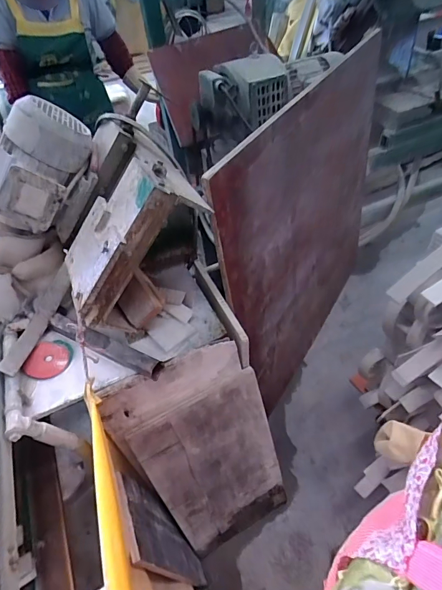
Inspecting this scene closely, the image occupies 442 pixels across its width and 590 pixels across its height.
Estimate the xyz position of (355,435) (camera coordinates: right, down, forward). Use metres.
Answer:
(0.476, 0.495, 1.351)

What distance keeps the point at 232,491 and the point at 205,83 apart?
1128 millimetres

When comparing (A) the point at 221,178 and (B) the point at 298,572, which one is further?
(B) the point at 298,572

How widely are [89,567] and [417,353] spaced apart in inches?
40.85

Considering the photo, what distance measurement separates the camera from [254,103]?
1050 mm

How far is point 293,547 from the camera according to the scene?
1.092 m

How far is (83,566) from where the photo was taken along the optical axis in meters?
1.056

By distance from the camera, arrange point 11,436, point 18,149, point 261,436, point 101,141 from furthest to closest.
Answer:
point 261,436
point 101,141
point 18,149
point 11,436

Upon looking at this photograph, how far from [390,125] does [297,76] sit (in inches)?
30.64

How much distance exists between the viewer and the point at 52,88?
5.362ft

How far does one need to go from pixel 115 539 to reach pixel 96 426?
0.539ft

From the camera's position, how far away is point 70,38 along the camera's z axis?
58.93 inches

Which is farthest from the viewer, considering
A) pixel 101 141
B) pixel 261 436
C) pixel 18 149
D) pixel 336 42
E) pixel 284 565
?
pixel 336 42

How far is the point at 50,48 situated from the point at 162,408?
149.2cm

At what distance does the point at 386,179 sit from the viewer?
91.41 inches

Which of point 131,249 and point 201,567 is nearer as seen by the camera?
point 131,249

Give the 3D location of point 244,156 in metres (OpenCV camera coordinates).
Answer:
(0.046, -0.275, 0.749)

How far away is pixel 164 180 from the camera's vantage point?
662 millimetres

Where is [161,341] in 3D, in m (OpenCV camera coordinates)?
(-0.126, 0.097, 0.797)

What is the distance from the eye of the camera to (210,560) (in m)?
1.043

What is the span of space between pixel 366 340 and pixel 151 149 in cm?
121.1

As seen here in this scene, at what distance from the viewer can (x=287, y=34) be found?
1920 mm

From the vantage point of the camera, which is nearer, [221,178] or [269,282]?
[221,178]
